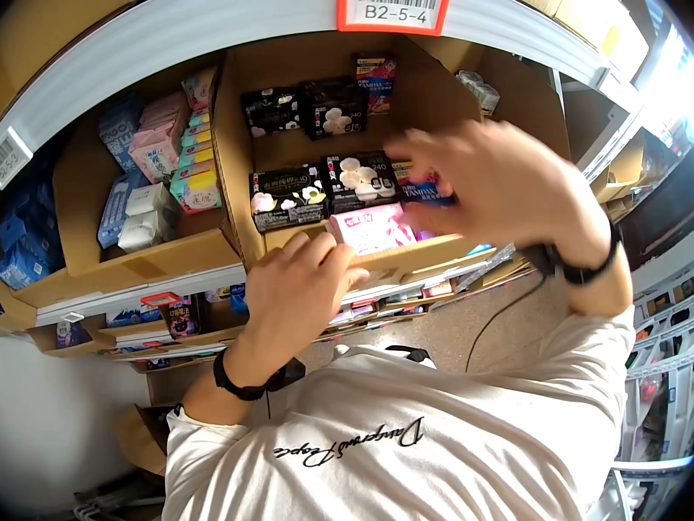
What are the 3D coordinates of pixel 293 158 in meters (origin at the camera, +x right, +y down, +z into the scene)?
(-0.095, -0.185, 0.453)

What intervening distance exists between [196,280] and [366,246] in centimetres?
26.7

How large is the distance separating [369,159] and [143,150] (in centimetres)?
38.8

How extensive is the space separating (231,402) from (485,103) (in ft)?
2.66

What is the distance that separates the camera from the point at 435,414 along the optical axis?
20.9cm

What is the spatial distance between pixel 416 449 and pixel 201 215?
0.44 meters

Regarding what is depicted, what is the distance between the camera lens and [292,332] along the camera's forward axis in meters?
0.23

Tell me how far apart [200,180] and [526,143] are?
39.6 centimetres

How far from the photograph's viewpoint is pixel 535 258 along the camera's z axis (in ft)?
0.70

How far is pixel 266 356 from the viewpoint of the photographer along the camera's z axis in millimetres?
239

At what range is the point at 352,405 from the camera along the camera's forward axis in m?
0.28

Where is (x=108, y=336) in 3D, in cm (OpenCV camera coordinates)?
(-77.7, 25.6, 58.5)

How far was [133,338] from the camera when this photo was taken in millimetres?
620

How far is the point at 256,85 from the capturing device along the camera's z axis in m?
0.40

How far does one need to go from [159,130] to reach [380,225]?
16.10 inches

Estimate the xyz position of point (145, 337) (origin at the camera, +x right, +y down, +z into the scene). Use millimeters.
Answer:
(-613, 240, 624)

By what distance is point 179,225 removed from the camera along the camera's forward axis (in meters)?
0.38

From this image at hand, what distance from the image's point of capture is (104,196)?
0.34 metres
